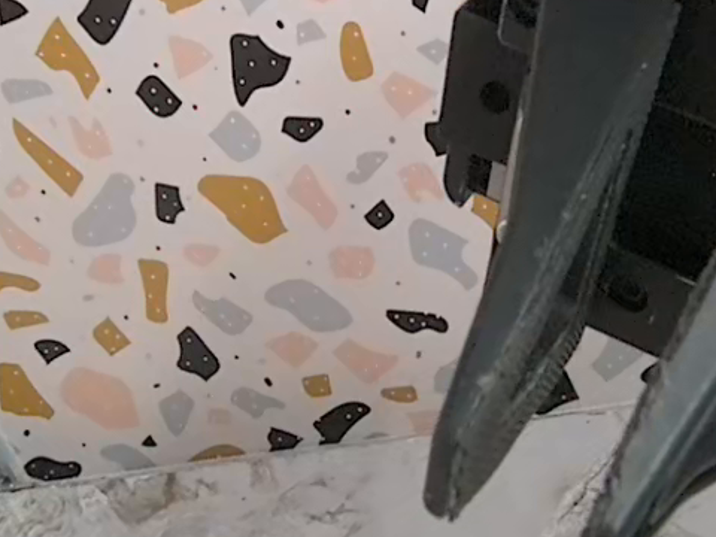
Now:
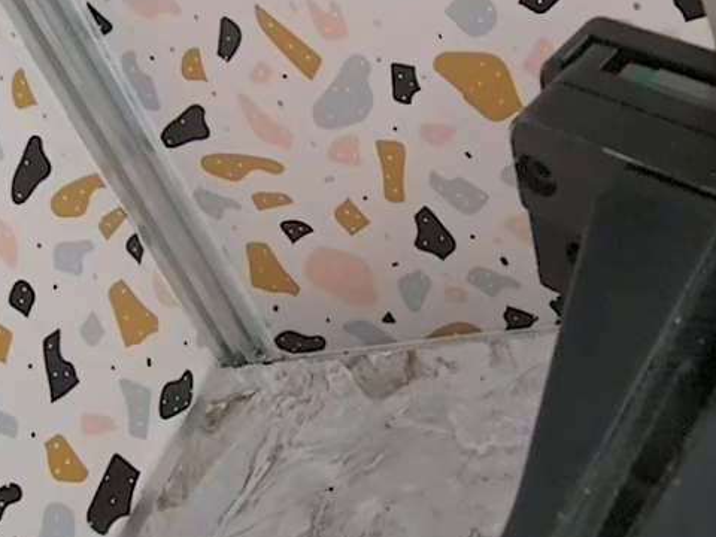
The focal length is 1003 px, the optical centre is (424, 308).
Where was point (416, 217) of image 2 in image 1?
[179, 337]
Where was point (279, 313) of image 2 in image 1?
[31, 439]
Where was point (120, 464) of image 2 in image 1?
out of view
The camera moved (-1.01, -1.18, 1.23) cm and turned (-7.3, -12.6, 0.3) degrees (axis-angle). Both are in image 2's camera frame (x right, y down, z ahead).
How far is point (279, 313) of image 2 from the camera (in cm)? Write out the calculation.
Same point in image 1: (31, 439)
Lens distortion: small, but non-square pixels can throw off triangulation
Depth ≈ 84.6 cm
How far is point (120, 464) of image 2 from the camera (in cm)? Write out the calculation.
Same point in image 1: out of view, so can't triangulate
Depth ≈ 73.9 cm
